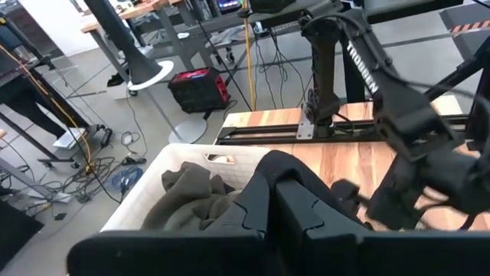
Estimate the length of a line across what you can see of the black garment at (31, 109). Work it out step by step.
True size ≈ 82.9 cm
Edge pixels: (9, 84), (57, 138)
Apparent size = sqrt((57 - 9)^2 + (138 - 84)^2) = 72 px
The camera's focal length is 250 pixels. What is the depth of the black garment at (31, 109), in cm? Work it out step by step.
Distance = focal length * true size / apparent size = 250 * 82.9 / 72 = 287.8 cm
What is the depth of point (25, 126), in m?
3.53
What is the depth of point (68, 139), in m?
3.20
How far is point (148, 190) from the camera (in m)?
0.57
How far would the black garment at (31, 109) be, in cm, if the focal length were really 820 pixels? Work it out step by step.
Distance = focal length * true size / apparent size = 820 * 82.9 / 72 = 944.1 cm
